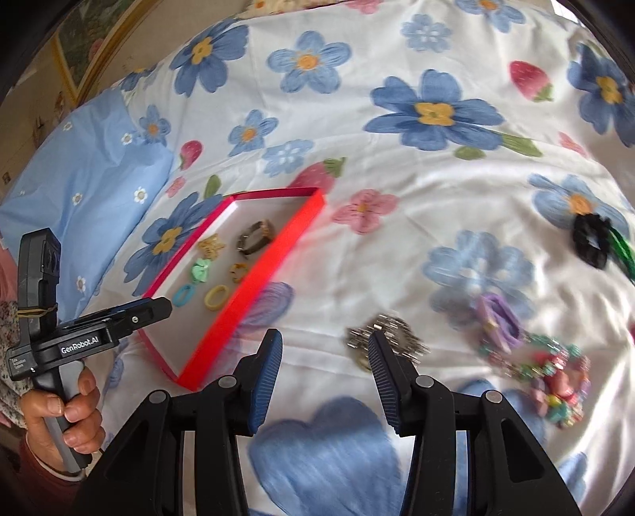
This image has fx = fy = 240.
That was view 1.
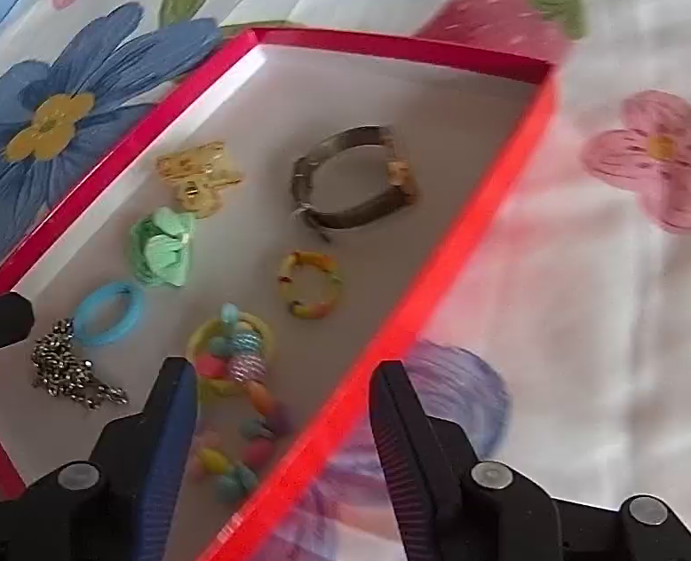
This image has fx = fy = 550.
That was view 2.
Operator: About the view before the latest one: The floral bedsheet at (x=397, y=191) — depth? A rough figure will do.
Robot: 28 cm
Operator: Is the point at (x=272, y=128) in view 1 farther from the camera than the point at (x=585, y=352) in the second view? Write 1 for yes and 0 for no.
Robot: 1
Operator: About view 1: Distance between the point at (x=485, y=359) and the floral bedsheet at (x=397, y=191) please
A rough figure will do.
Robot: 22 cm
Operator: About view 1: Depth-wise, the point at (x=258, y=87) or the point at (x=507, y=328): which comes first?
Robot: the point at (x=507, y=328)
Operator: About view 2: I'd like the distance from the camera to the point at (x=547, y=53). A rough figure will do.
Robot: 26 cm
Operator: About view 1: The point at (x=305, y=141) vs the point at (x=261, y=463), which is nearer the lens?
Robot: the point at (x=261, y=463)
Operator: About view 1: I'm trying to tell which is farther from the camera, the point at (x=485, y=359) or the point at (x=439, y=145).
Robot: the point at (x=439, y=145)
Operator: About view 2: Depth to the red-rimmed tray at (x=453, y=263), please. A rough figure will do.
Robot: 19 cm
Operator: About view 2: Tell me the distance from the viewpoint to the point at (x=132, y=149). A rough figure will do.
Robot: 29 cm
